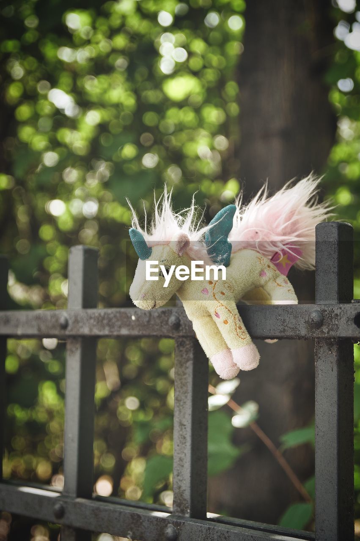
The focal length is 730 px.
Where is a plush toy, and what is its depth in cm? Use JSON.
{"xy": [241, 256], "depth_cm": 64.8}
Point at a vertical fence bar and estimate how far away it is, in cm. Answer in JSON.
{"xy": [190, 430], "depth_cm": 71.7}
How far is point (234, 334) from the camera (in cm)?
62.2
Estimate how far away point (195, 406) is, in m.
0.722
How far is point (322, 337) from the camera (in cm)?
64.5
